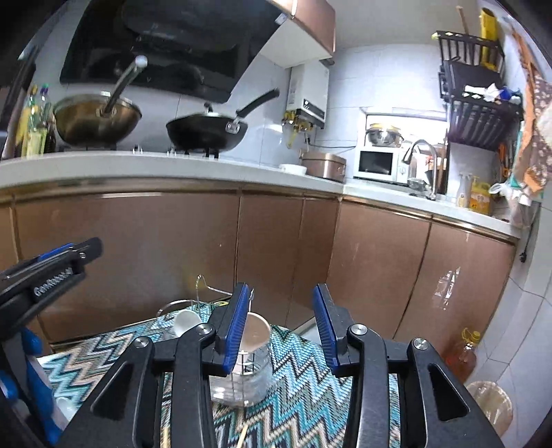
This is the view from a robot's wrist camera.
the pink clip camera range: Not found.
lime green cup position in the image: Not in the image.
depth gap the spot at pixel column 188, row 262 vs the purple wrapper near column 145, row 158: Not in the image.
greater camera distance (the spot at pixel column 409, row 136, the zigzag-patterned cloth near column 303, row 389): The spot at pixel column 409, row 136.
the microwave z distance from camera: 52 in.
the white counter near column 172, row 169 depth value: 15 in.
